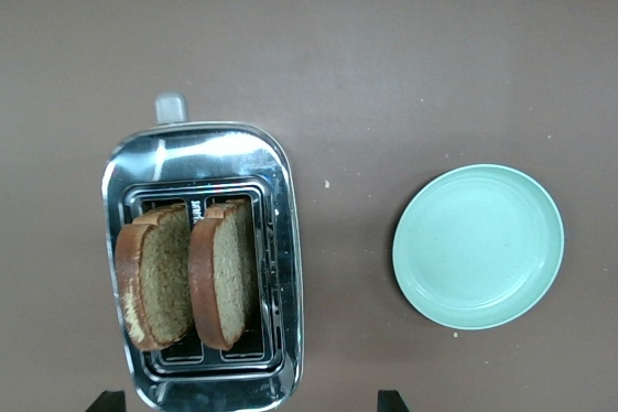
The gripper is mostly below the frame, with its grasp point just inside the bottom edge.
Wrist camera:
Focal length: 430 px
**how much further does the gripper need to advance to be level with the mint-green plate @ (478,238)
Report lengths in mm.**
About 352 millimeters, forward only.

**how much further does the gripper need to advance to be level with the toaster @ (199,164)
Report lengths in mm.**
About 176 millimeters, forward only.

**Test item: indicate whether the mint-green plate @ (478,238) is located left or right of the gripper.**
Right, that's it.

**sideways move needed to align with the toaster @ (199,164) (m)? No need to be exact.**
Probably 0.05 meters left.

